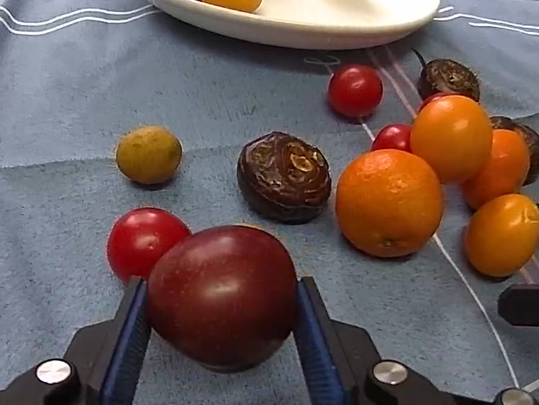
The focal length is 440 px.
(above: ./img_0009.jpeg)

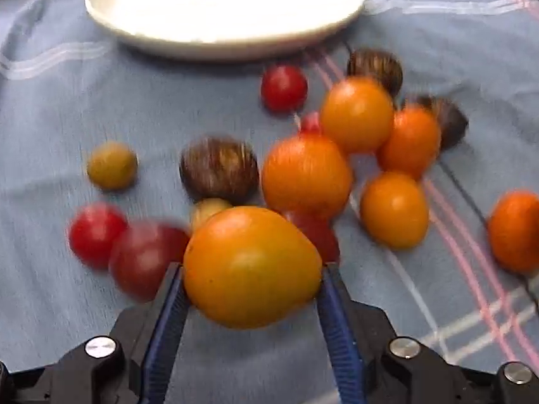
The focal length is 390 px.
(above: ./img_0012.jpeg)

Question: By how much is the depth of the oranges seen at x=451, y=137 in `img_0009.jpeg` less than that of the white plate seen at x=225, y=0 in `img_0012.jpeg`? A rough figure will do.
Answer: 178 millimetres

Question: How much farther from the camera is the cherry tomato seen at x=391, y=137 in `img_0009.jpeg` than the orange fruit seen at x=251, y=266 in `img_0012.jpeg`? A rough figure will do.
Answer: 92 millimetres

